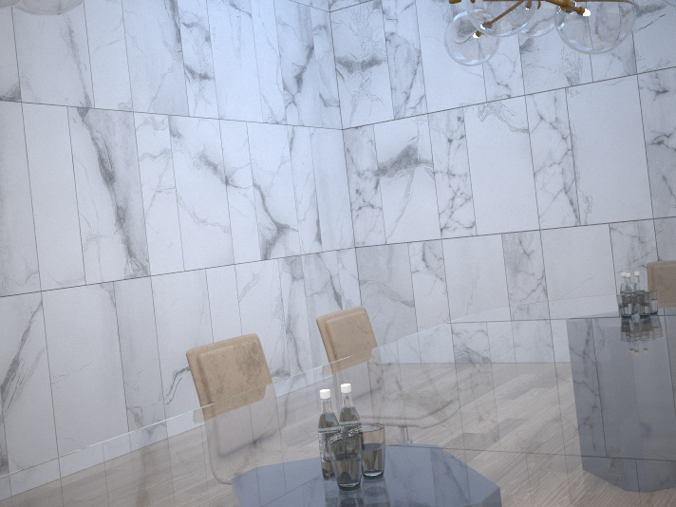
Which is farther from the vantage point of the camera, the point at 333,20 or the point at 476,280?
the point at 333,20

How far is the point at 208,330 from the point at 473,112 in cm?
330

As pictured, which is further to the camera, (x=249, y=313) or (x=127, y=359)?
(x=249, y=313)

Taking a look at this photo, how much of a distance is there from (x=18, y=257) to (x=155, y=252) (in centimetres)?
122

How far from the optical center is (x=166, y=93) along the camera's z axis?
6630 mm

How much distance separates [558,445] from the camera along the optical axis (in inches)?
83.6

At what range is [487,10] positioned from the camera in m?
3.25

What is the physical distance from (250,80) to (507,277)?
3026mm

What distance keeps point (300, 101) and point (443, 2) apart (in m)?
1.69

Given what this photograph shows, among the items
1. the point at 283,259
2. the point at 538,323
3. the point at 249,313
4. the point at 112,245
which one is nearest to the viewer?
the point at 538,323

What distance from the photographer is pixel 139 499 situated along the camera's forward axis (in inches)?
80.0

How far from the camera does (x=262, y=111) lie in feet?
25.2

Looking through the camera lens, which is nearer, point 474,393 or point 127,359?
point 474,393

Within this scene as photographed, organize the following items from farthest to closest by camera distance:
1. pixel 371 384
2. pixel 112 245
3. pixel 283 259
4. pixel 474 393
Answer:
pixel 283 259, pixel 112 245, pixel 371 384, pixel 474 393

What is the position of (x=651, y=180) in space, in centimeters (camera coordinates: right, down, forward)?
(268, -62, 724)

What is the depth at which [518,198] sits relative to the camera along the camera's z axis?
25.8 feet

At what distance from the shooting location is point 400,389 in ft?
10.0

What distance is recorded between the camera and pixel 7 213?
17.4 ft

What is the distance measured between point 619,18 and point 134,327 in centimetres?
427

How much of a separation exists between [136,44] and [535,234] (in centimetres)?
393

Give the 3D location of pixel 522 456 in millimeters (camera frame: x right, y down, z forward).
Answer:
(447, 490, 2066)

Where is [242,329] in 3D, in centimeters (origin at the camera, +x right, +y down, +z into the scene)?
(-82, 65, 721)

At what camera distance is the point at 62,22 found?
228 inches
